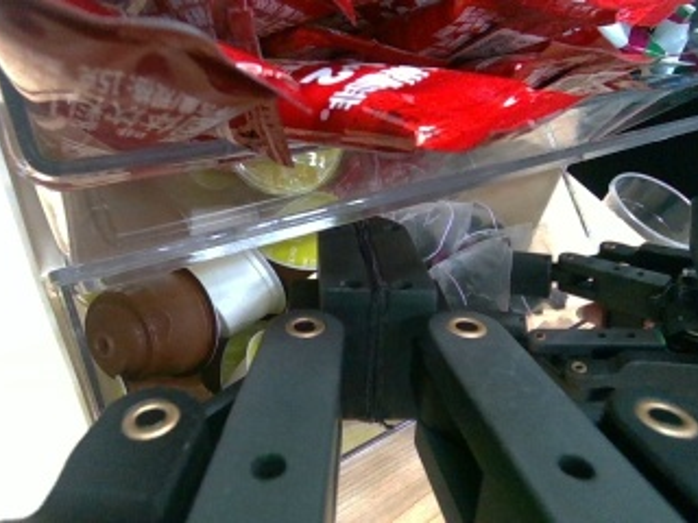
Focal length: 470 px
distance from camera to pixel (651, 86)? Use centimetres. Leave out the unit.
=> 16.7
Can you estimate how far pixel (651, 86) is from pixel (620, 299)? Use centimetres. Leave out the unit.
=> 10.2
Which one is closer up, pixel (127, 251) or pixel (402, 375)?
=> pixel (402, 375)
